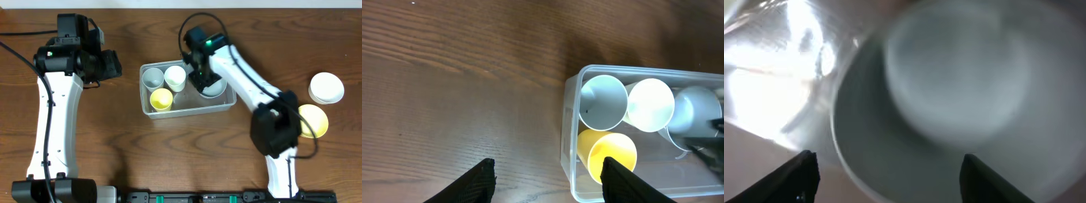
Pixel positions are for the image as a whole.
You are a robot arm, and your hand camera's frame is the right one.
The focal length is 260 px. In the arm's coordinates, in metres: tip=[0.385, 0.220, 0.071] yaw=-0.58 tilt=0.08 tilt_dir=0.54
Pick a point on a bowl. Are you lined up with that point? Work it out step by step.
Bowl: at (967, 96)
Where the gripper would land: (882, 92)
Offset right in the image ~ 0.058 m
Offset up in the image ~ -0.005 m
Image right, in the arm's axes = (cos(yaw), sin(yaw)) = (cos(-0.58), sin(-0.58)) = (0.836, -0.548)
Image up, in the arm's axes = (-sin(yaw), cos(yaw)) = (0.548, 0.836)
Move = offset right * image right + offset up * image up = 0.058 * (0.836, -0.548) + (-0.005) * (0.548, 0.836) = (0.046, -0.036) m
Goal = tip + move = (0.385, 0.220) + (0.046, -0.036) = (0.431, 0.184) m
Length of the move = sqrt(0.046**2 + (-0.036)**2) = 0.058 m
Lined up (within 0.02 m)? 0.058 >= 0.02, so no
